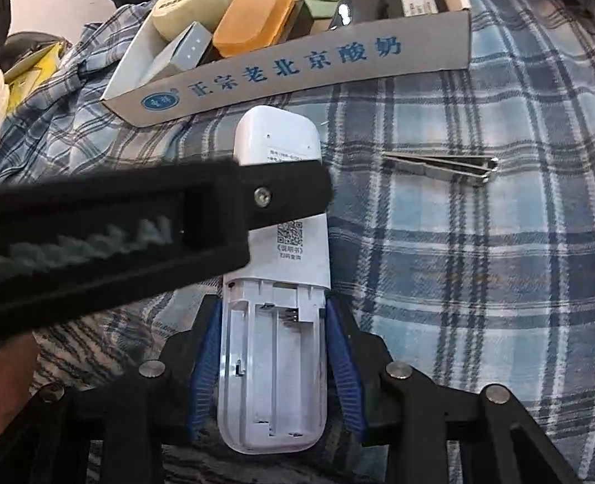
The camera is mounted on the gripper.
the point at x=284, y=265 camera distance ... 12 centimeters
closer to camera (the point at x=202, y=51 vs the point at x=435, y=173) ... the point at x=435, y=173
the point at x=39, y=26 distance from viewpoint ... 110 centimeters
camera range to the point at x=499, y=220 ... 12 centimeters
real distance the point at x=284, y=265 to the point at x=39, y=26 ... 197 centimeters
